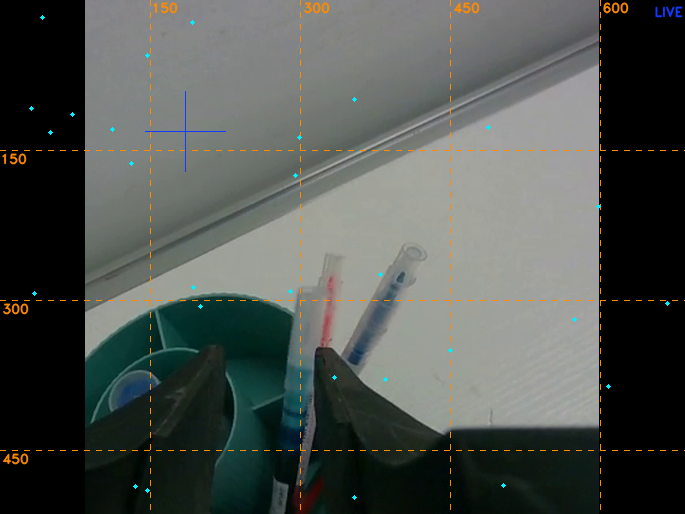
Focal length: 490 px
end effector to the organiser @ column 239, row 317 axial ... 73 millimetres
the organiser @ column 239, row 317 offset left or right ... left 18 millimetres
